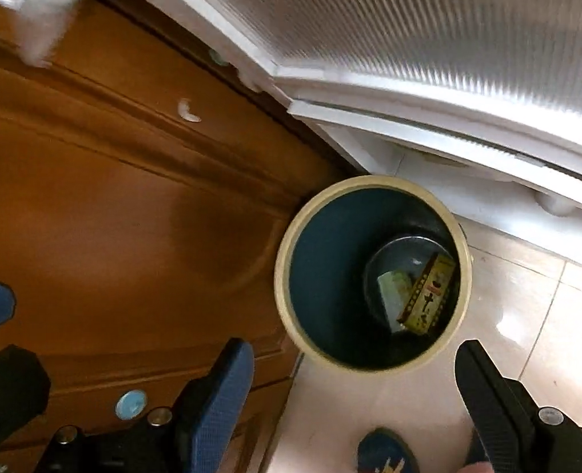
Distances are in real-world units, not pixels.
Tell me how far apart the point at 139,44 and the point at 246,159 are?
171 mm

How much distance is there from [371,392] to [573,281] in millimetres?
394

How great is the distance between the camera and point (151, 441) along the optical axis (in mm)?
67

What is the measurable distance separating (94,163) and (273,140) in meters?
0.204

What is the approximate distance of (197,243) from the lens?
35.7 centimetres

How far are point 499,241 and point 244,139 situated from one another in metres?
0.409

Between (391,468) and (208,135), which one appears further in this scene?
(391,468)

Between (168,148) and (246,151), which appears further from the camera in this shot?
(246,151)

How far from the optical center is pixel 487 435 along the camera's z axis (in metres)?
0.071

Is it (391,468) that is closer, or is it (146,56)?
(146,56)

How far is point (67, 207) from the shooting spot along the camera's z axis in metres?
0.235

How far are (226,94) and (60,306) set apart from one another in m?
0.240

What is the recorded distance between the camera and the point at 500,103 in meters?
0.134

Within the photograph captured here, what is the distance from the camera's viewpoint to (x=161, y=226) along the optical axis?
316 mm

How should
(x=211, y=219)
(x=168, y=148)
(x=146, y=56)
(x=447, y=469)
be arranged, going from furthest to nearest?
(x=447, y=469)
(x=211, y=219)
(x=168, y=148)
(x=146, y=56)

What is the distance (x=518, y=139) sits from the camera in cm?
14.7

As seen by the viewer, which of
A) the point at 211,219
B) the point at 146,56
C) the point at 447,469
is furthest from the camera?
the point at 447,469

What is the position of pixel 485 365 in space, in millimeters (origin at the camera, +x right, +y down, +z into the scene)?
(53, 36, 82)

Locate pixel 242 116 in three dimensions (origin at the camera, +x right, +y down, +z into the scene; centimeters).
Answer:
(-5.1, -11.9, 33.7)

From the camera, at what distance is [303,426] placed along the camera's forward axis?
24.34 inches

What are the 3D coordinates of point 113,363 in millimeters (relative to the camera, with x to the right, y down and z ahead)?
(-185, 122, 307)

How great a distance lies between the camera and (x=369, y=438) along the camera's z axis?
1.725 feet
